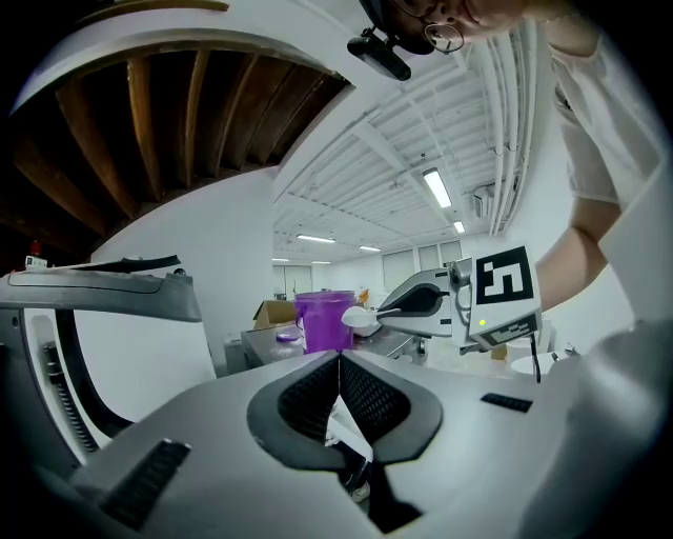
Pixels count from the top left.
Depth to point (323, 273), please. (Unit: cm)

606

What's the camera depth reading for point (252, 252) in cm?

161

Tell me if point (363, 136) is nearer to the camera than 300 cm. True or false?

true

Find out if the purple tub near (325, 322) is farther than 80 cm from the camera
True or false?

false

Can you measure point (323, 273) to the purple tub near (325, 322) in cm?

573

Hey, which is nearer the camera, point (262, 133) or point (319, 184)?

point (262, 133)

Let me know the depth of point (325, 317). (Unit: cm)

35

